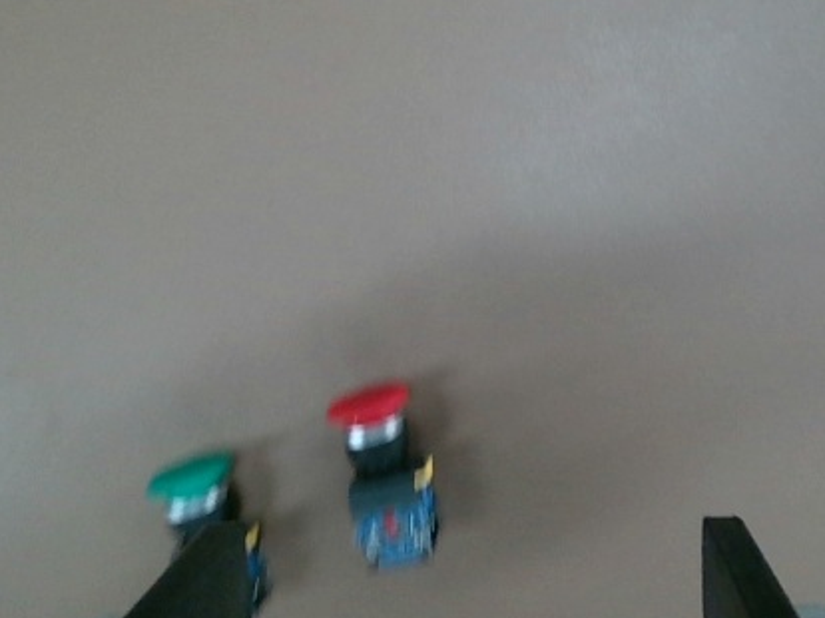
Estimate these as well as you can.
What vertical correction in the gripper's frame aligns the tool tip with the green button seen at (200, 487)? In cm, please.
Shift 7.4 centimetres down.
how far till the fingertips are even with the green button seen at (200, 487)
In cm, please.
19.2 centimetres in the pointing direction.
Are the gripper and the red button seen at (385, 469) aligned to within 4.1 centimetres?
nope
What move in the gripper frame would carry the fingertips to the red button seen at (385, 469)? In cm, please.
Move the gripper 5.4 centimetres to the left, 6.5 centimetres down and 19.2 centimetres forward.
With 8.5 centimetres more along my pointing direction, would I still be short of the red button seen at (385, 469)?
yep
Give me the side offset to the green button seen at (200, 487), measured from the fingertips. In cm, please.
Should be 14.1 centimetres to the left.
